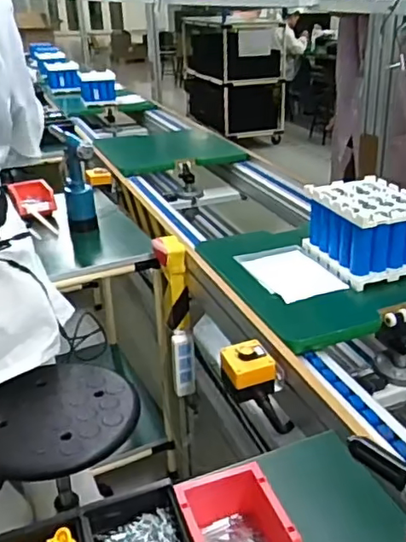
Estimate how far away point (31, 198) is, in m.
1.654
